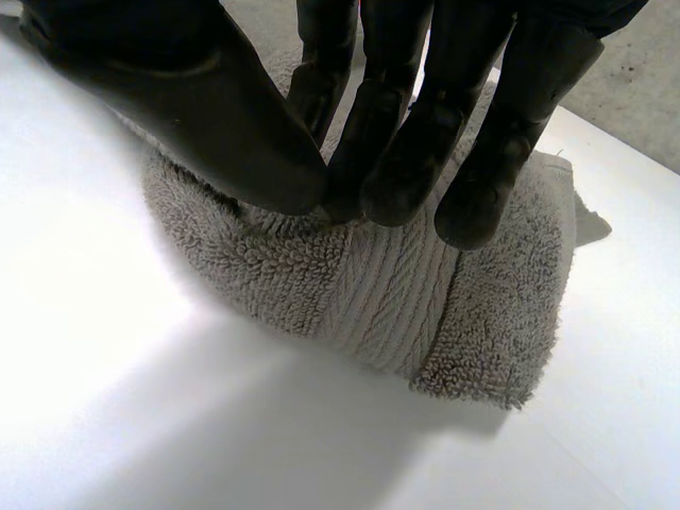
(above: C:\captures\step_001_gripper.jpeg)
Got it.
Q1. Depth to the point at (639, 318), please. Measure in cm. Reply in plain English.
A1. In this image, the depth of the point at (639, 318) is roughly 24.8 centimetres.

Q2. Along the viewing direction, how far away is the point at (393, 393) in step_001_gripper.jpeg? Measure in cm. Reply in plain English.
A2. Looking through the camera, the point at (393, 393) in step_001_gripper.jpeg is about 15.8 centimetres away.

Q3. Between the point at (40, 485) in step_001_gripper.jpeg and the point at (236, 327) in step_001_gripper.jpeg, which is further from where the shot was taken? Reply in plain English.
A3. Between the point at (40, 485) in step_001_gripper.jpeg and the point at (236, 327) in step_001_gripper.jpeg, the one that lies farther from the camera is the point at (236, 327) in step_001_gripper.jpeg.

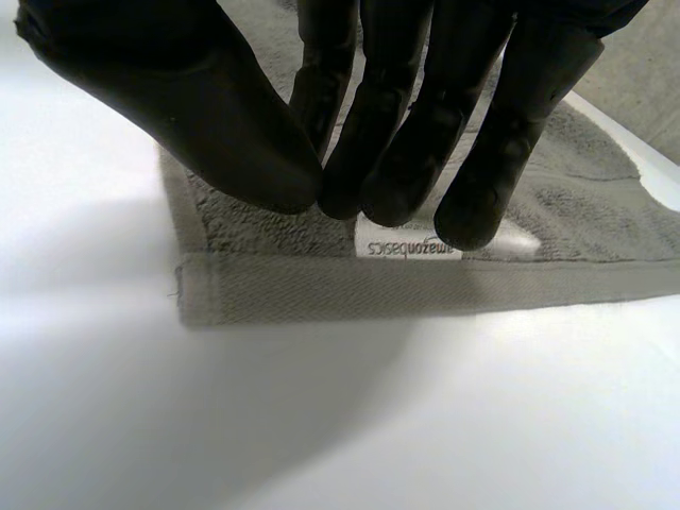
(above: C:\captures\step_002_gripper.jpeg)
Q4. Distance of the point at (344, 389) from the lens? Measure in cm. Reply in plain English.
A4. The distance between the lens and the point at (344, 389) is 11.0 centimetres.

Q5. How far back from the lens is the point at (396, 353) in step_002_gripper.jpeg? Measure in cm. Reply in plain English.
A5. The depth at the point at (396, 353) in step_002_gripper.jpeg is 12.3 centimetres.

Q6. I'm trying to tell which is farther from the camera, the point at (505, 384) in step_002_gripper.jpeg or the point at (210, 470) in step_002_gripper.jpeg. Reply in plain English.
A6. Of the point at (505, 384) in step_002_gripper.jpeg and the point at (210, 470) in step_002_gripper.jpeg, the more remote from the camera is the point at (505, 384) in step_002_gripper.jpeg.

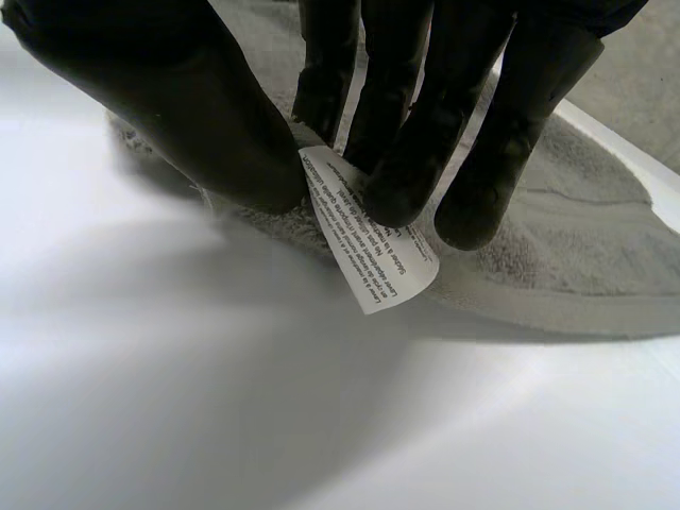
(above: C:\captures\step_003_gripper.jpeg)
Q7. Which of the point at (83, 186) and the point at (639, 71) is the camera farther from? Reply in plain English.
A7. Comparing the point at (83, 186) with the point at (639, 71), the object at greater depth is the point at (639, 71).

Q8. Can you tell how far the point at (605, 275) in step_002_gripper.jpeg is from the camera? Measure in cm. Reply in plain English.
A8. The point at (605, 275) in step_002_gripper.jpeg lies at roughly 19.8 centimetres from the camera.

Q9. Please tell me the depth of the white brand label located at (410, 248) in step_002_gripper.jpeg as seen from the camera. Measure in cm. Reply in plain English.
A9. The camera is separated from the white brand label located at (410, 248) in step_002_gripper.jpeg by 15.0 centimetres.

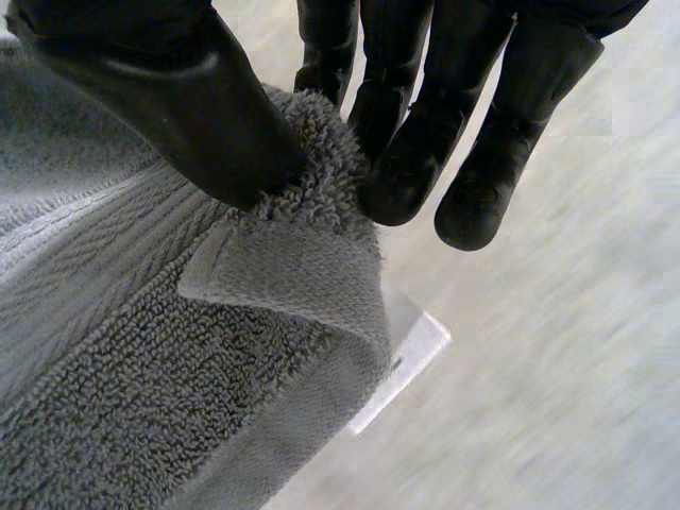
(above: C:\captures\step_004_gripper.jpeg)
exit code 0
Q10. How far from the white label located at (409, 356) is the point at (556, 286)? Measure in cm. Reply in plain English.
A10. The 3D distance between the point at (556, 286) and the white label located at (409, 356) comes to 19.7 centimetres.

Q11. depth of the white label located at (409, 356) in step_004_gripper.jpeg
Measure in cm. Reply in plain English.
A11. Relative to the camera, the white label located at (409, 356) in step_004_gripper.jpeg sits at a depth of 50.2 centimetres.

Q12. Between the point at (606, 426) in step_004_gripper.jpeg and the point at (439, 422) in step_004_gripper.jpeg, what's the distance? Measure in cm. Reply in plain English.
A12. The actual distance between the point at (606, 426) in step_004_gripper.jpeg and the point at (439, 422) in step_004_gripper.jpeg is close to 18.9 centimetres.

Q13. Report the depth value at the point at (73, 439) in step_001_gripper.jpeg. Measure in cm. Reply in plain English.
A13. The camera sees the point at (73, 439) in step_001_gripper.jpeg at a depth of 12.2 centimetres.

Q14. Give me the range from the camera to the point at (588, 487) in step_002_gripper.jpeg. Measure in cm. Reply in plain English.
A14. The depth of the point at (588, 487) in step_002_gripper.jpeg is 11.9 centimetres.

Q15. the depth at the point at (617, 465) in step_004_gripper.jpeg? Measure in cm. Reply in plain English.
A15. From the look of it, the point at (617, 465) in step_004_gripper.jpeg is 47.1 centimetres from the camera.

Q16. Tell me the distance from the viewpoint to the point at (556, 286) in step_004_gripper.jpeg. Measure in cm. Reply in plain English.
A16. From where the picture was taken, the point at (556, 286) in step_004_gripper.jpeg is about 50.4 centimetres away.

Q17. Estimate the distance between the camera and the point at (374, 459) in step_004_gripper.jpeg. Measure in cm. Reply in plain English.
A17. The camera sees the point at (374, 459) in step_004_gripper.jpeg at a depth of 50.1 centimetres.

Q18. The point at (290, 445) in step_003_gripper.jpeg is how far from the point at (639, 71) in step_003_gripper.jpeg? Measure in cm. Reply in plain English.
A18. A straight line from the point at (639, 71) in step_003_gripper.jpeg to the point at (290, 445) in step_003_gripper.jpeg would be 76.3 centimetres long.

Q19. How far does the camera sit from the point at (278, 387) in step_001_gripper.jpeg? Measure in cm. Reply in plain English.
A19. The depth at the point at (278, 387) in step_001_gripper.jpeg is 14.9 centimetres.

